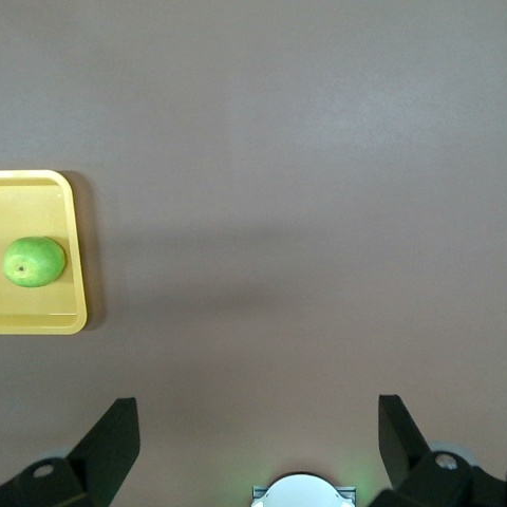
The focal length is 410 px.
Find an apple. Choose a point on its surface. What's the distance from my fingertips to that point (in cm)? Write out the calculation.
Where the fingertips would meet: at (258, 404), depth: about 16.4 cm
Apple: at (35, 261), depth: about 59.3 cm
Forward = object depth - fingertip depth = 59.3 - 16.4 = 42.9 cm
Right of the fingertips: about -35.5 cm
Down from the fingertips: about -5.1 cm
Total distance = sqrt(forward^2 + right^2 + down^2) = sqrt(42.9^2 + (-35.5)^2 + (-5.1)^2) = 55.9 cm
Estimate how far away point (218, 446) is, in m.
0.72
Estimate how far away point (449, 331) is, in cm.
65.3
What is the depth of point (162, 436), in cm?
72.7
